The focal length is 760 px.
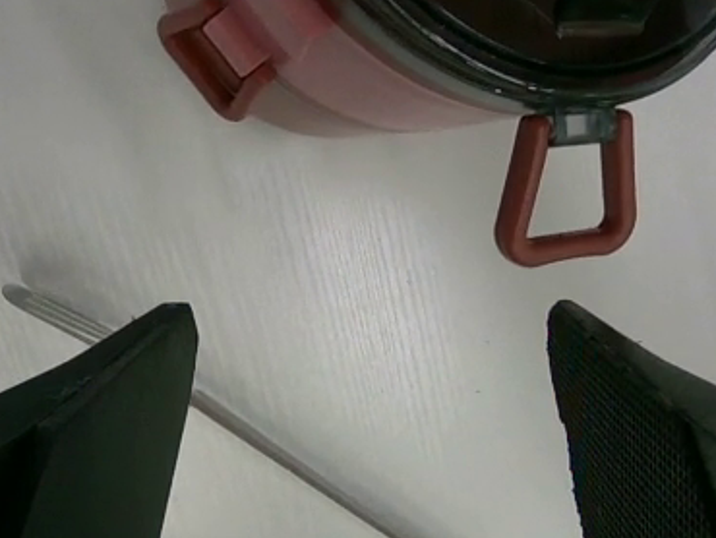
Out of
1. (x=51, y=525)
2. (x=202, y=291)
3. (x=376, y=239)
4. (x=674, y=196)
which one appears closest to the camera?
(x=51, y=525)

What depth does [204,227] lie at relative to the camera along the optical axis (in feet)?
1.033

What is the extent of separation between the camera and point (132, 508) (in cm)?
11.6

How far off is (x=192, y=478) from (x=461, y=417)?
12.9 centimetres

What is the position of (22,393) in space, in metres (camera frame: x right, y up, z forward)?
(-0.044, -0.016, 0.100)

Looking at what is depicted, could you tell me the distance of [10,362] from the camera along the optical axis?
11.55 inches

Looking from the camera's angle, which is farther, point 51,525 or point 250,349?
point 250,349

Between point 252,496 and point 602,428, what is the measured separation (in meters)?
0.247

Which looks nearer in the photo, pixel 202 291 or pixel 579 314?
pixel 579 314

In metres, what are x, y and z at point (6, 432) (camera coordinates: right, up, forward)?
(-0.040, -0.018, 0.086)

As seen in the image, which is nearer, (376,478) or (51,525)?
(51,525)

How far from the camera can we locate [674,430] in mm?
86

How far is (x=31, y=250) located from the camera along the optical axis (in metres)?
0.292

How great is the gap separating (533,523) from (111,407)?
1.082ft

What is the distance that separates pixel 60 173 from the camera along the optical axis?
29.2 cm

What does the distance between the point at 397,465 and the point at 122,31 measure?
0.226m

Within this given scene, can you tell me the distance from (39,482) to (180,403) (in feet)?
0.187

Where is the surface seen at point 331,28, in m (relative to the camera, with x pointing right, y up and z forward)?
(-0.005, 0.051, 0.156)

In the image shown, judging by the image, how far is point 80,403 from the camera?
0.097m

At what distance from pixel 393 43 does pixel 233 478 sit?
233 millimetres

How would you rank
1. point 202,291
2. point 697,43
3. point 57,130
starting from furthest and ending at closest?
point 202,291 → point 57,130 → point 697,43

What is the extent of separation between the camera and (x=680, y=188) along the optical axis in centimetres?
40.5

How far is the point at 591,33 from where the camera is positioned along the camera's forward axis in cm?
17.0
